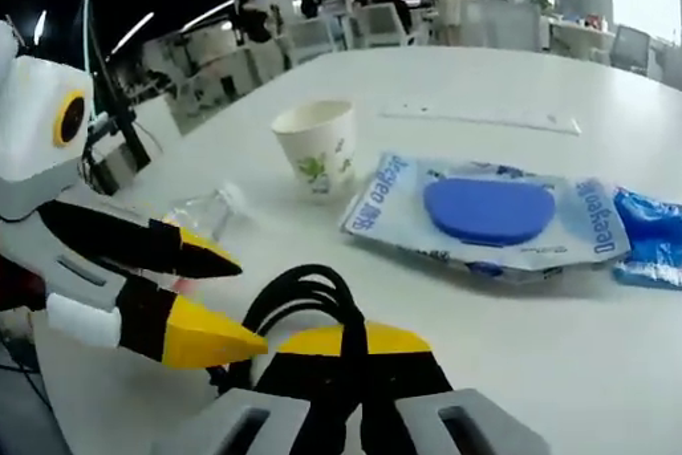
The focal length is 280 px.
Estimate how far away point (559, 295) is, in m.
0.138
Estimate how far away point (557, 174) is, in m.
0.228
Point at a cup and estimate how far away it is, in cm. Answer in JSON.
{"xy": [315, 133], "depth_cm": 21.3}
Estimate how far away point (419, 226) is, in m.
0.205
